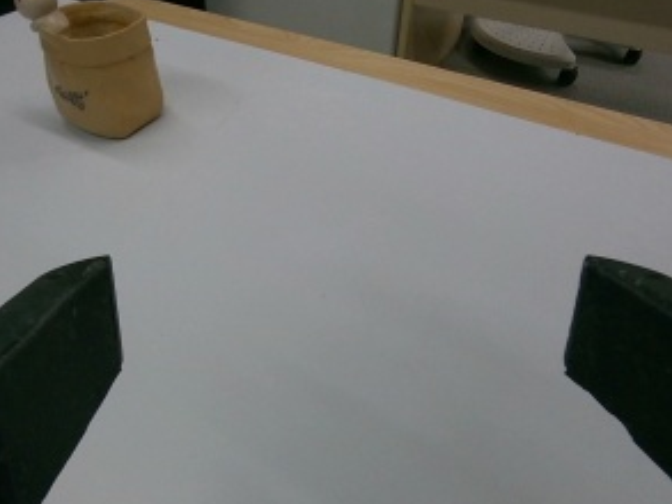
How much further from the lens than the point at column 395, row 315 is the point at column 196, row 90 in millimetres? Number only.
163
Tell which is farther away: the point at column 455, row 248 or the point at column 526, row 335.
point at column 455, row 248
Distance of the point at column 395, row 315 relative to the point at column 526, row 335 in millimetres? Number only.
63
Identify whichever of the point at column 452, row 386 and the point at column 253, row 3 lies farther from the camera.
point at column 253, row 3
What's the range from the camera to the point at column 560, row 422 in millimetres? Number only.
218
